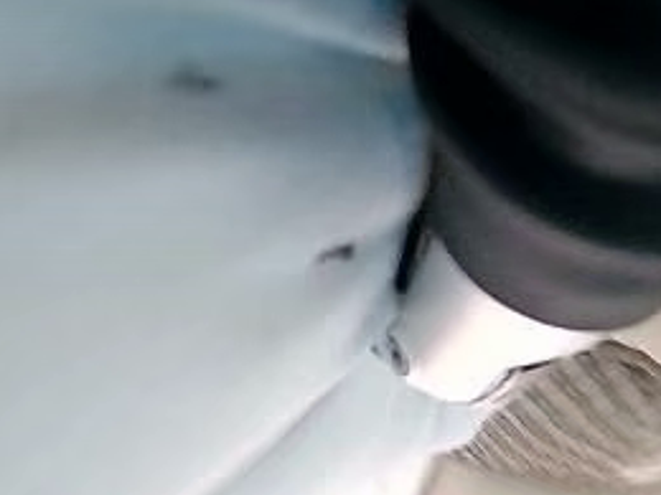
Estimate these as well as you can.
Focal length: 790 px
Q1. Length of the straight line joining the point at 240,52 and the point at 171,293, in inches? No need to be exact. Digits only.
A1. 1

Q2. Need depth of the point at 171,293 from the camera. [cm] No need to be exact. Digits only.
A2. 8

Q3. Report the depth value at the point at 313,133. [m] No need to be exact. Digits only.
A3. 0.08

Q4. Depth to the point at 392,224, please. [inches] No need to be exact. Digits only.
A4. 4

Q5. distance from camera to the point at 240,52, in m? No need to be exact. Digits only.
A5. 0.07

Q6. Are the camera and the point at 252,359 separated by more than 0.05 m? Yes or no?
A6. Yes.

